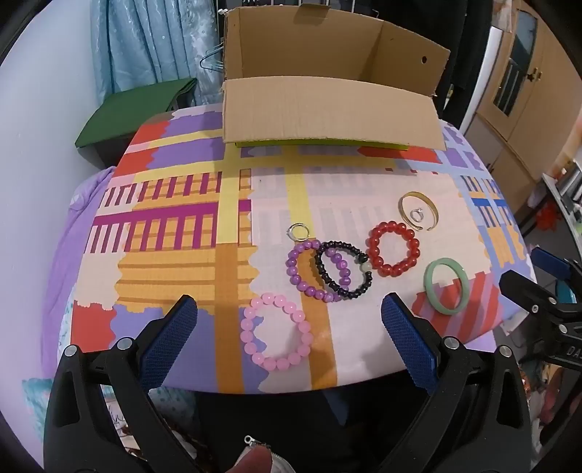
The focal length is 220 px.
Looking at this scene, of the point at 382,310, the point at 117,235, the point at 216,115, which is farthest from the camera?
the point at 216,115

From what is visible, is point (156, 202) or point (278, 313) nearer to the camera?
point (278, 313)

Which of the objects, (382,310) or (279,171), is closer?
(382,310)

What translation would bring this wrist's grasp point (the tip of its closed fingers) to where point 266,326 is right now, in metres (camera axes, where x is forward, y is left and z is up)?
(0.077, 0.020, -0.052)

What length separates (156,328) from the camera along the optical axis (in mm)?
74

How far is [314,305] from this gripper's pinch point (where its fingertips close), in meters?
0.10

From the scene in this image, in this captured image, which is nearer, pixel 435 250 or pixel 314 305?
pixel 314 305

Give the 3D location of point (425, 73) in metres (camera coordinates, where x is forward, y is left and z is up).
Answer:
(0.237, -0.223, 0.264)

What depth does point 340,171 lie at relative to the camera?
0.31 metres

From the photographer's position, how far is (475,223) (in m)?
0.28

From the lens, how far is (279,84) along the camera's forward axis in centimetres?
22.6

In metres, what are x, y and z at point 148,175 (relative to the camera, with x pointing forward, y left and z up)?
(0.299, 0.221, 0.098)

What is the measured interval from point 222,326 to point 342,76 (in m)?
0.55

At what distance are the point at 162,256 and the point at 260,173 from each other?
0.559 feet

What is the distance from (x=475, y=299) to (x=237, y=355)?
310 millimetres

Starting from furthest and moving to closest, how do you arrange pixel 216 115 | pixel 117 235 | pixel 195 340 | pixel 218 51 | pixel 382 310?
pixel 218 51 → pixel 216 115 → pixel 117 235 → pixel 195 340 → pixel 382 310

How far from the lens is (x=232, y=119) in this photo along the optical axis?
0.22 meters

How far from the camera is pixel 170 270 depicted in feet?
0.75

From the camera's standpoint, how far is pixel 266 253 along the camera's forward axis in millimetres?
245

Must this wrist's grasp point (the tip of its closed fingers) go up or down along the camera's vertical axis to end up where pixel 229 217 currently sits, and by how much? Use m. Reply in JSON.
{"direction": "up", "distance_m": 0.058}

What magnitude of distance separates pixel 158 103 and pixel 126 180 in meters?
0.51

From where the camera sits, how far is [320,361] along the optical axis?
191 mm

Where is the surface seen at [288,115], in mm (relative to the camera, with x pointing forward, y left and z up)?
(227, -1, 137)

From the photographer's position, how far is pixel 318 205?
278 mm

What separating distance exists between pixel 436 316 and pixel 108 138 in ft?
3.32

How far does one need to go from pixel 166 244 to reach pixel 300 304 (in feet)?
0.56

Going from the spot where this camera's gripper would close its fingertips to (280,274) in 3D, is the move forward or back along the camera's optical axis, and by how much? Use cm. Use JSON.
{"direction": "forward", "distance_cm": 10.3}
